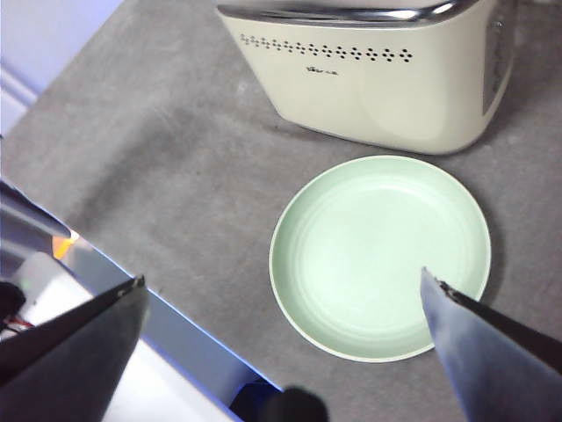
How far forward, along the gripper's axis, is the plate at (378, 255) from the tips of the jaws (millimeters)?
roughly 224 mm
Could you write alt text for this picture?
A robot gripper's view of an empty pale green plate beside a cream appliance on a grey surface.
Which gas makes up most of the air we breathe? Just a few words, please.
Nitrogen, about 78 percent
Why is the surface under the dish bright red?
It isn't red; it's grey.
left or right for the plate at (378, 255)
right
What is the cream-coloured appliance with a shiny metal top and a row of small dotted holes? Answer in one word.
Toaster
